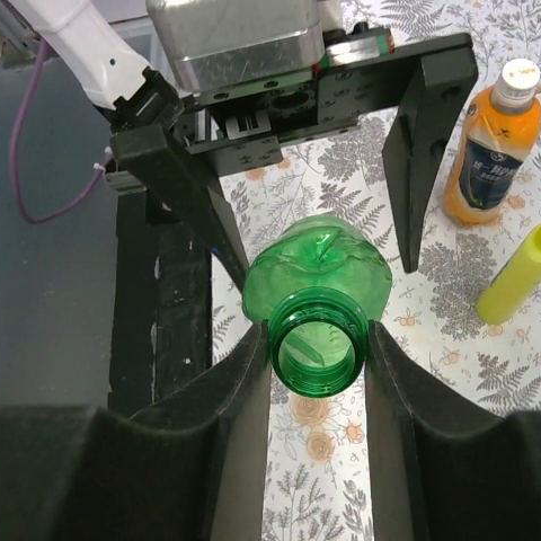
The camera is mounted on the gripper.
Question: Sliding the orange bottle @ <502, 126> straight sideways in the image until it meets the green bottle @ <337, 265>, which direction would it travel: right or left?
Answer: Left

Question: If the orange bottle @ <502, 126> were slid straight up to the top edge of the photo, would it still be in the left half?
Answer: No

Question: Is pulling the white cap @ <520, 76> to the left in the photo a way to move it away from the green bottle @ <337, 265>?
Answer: No

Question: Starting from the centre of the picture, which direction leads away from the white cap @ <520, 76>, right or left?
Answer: Left

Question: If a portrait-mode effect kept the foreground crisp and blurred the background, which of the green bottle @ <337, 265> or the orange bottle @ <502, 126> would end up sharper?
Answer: The green bottle

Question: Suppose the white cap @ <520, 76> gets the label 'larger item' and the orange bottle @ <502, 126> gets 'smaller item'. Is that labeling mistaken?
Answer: Yes

